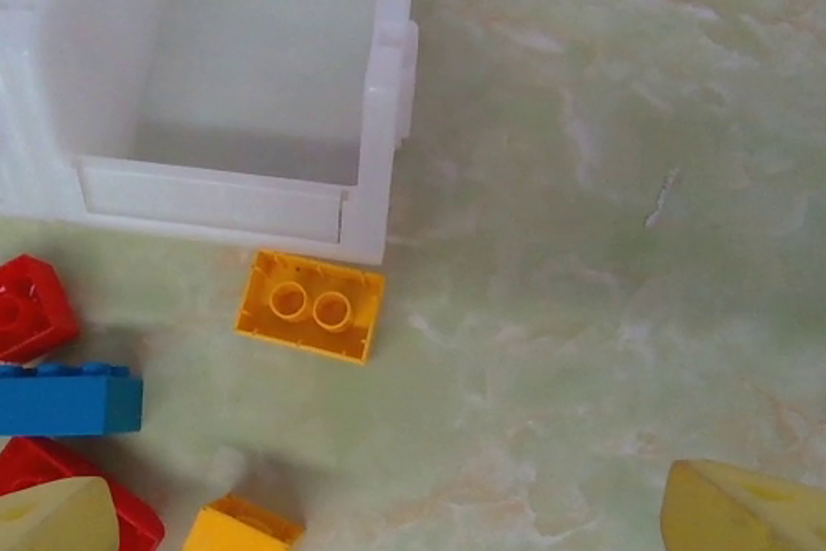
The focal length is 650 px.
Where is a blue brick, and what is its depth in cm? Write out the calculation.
Position in the image: (92, 399)
Endpoints: (53, 365), (53, 435)
Apparent size = 435 − 365 = 70 px
True size ≈ 2.3 cm
Distance = focal length × true size ÷ apparent size = 650 × 2.3 ÷ 70 = 21.4 cm
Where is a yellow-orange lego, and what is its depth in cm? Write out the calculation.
Position in the image: (309, 304)
Endpoints: (246, 289), (375, 320)
Apparent size = √((375 − 246)² + (320 − 289)²) = 133 px
True size ≈ 4.8 cm
Distance = focal length × true size ÷ apparent size = 650 × 4.8 ÷ 133 = 23.5 cm
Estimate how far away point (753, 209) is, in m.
0.251
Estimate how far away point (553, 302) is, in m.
0.246
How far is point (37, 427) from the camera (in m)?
0.213
